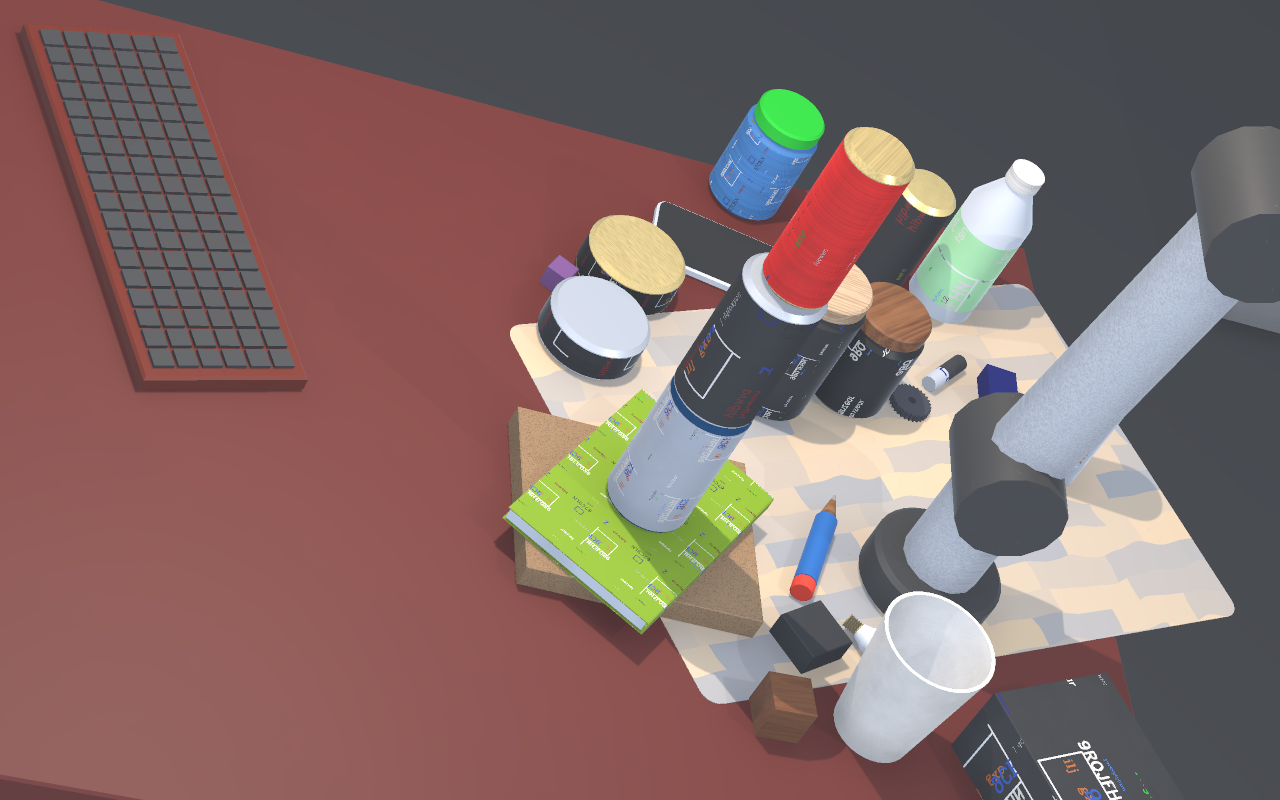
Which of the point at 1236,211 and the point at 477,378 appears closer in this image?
the point at 1236,211

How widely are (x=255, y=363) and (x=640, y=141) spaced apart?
1646mm

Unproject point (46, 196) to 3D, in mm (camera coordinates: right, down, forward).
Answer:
(-440, -151, 2374)

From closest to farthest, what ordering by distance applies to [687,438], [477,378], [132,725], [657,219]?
[132,725], [687,438], [477,378], [657,219]

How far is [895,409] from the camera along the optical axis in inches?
103.23

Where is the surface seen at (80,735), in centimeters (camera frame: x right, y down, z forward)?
(-36.1, 21.7, 206.6)

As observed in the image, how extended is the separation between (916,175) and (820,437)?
0.771 ft

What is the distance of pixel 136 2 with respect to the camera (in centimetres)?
369.8

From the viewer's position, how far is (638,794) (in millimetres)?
2234

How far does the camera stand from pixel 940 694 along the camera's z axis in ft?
7.465

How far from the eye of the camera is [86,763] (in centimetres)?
205.3

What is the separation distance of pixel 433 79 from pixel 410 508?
1.584 m

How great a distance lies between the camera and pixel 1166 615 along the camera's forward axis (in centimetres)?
259.8

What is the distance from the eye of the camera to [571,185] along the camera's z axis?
2640 mm

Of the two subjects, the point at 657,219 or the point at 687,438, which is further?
the point at 657,219

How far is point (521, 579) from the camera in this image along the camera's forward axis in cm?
231.2

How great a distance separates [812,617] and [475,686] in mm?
291
